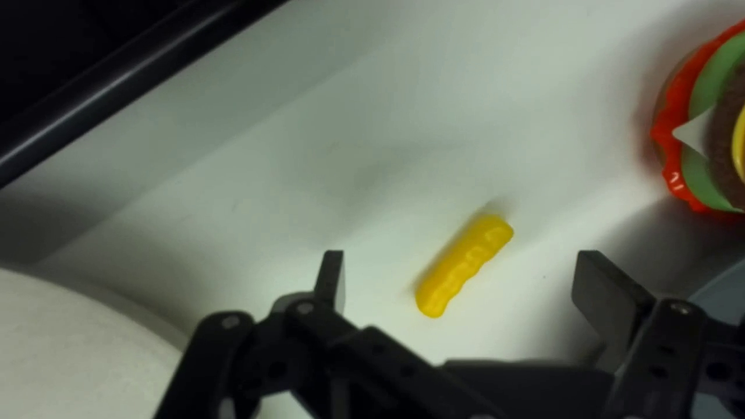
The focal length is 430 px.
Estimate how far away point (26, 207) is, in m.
0.174
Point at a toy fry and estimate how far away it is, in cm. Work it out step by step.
Location: (463, 266)
Endpoints: (419, 308), (501, 218)
Size in pixels = √((501 − 419)² + (308 − 218)²) = 122 px
Physical size ≈ 5.3 cm
Depth = focal length × physical size ÷ size in pixels = 430 × 5.3 ÷ 122 = 18.7 cm
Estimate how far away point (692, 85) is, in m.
0.156
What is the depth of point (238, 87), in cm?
16.3
